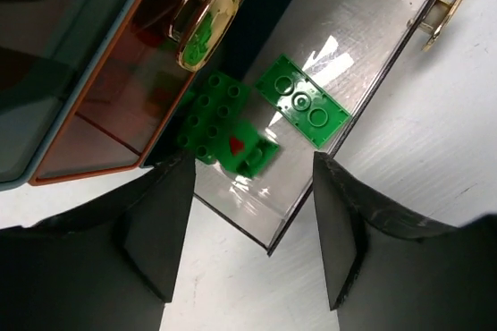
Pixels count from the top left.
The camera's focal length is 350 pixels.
(1) How wide is the small green plastic brick at [286, 87] from the gripper's point of view? Roughly is fine. Spell it out.
Solution: Three centimetres.
(2) The small green plastic brick at [286, 87] length? Roughly is fine. Spell it out.
Solution: Six centimetres.
(3) Camera-to-small green plastic brick at [286, 87] range? Roughly is fine. Spell it out.
Solution: Twenty-four centimetres.
